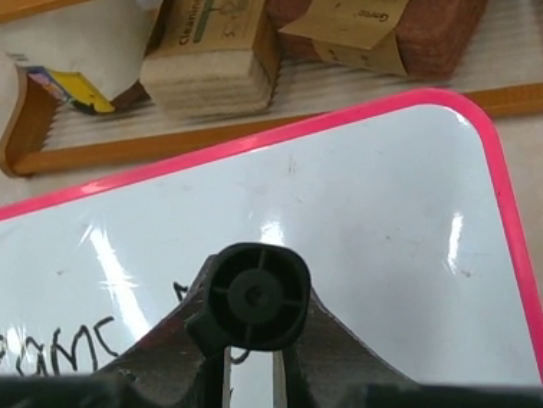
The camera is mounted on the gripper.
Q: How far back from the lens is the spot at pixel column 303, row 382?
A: The camera is 75 mm from the spot at pixel column 303, row 382.
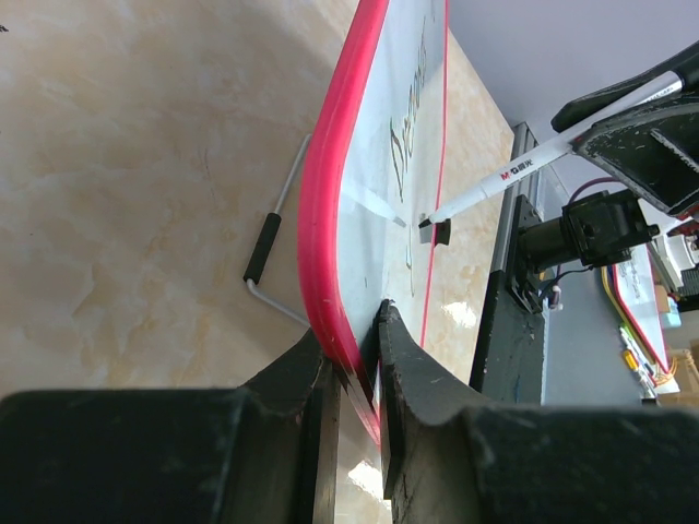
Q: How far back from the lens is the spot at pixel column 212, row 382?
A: The camera is 231 mm from the spot at pixel column 212, row 382.
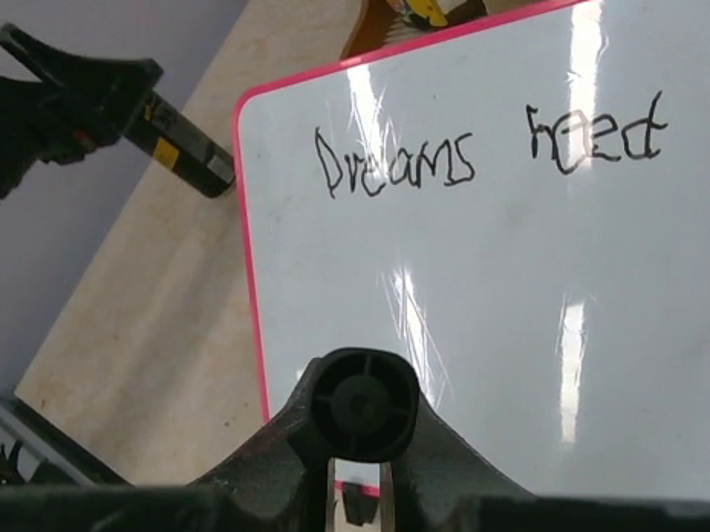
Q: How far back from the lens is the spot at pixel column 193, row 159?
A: The camera is 652 mm from the spot at pixel column 193, row 159.
